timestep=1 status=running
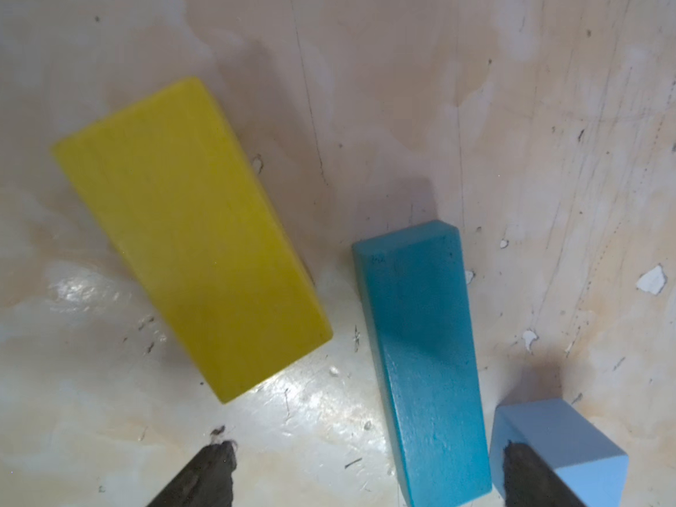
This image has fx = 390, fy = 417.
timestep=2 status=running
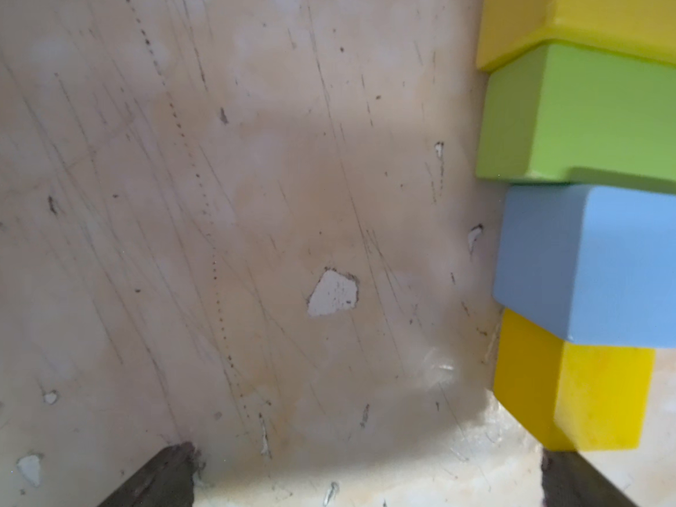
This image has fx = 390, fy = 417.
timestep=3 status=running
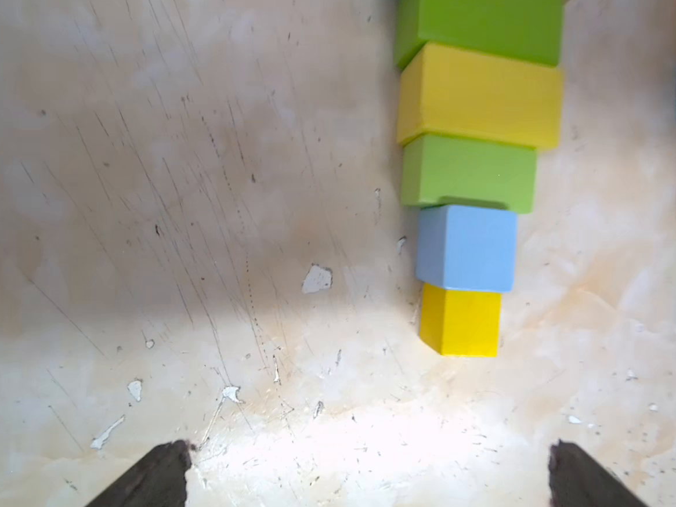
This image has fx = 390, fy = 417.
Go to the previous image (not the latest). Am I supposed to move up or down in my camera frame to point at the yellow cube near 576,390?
up
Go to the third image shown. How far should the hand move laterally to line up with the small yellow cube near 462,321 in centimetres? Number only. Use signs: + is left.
-4.0
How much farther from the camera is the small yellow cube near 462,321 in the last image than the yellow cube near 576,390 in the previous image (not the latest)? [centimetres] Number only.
6.7
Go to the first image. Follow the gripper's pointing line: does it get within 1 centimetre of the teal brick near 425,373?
nope
